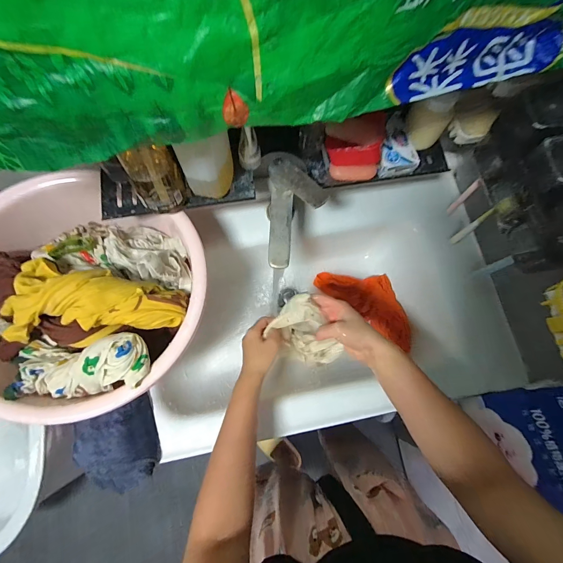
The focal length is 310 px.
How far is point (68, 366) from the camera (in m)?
0.409
